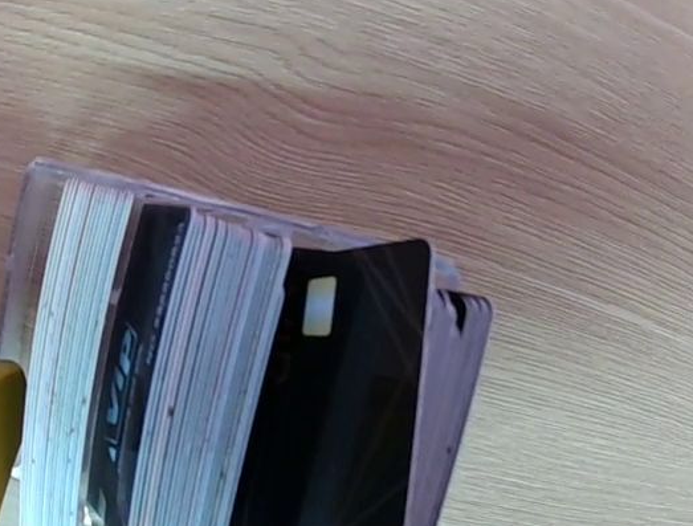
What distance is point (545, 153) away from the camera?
17.1 cm

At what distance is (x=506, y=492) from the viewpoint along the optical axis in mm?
170

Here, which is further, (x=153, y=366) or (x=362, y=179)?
(x=362, y=179)

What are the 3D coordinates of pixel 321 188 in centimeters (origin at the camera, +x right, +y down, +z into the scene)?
(-0.7, -2.2, 16.5)

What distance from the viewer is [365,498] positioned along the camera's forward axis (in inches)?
3.22

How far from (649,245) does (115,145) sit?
0.180 meters

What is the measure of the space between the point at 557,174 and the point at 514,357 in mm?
61

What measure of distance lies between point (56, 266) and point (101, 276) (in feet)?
0.034

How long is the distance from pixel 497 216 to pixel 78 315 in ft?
0.404

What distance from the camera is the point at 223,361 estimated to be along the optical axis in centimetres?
9.7

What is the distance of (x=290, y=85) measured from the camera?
0.537 feet

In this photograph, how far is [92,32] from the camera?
15.8 centimetres

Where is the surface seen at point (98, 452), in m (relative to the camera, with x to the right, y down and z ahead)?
(-0.053, 0.039, 0.104)

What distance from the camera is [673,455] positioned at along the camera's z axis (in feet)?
0.577

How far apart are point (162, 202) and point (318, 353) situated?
0.043m

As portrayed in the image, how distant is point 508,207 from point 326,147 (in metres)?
0.059

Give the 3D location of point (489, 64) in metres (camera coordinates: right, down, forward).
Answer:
(0.046, -0.065, 0.169)

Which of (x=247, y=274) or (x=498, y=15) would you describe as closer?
(x=247, y=274)

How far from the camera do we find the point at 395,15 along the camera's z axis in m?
0.166

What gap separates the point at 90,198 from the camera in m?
0.105

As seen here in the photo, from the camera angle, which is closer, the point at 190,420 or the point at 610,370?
the point at 190,420
